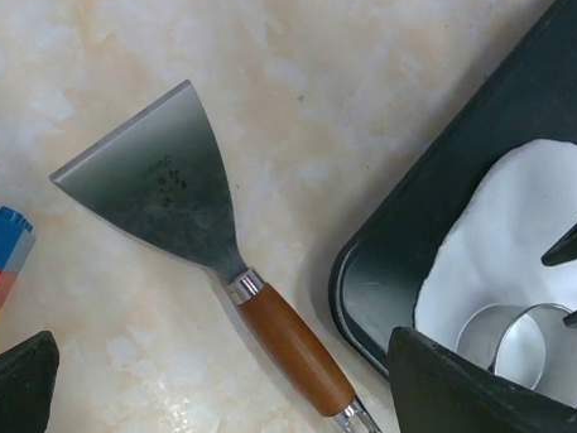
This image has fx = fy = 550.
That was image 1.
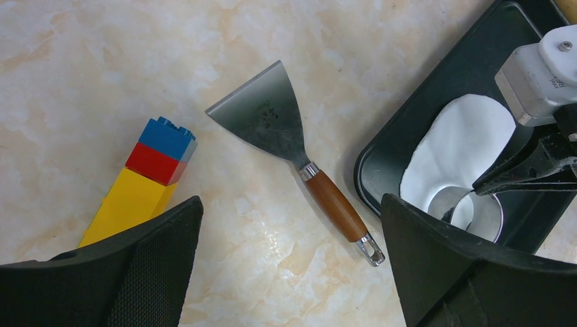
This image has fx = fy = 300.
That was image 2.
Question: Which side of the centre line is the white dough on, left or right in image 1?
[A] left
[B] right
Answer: [B] right

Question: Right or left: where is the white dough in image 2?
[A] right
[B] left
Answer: [A] right

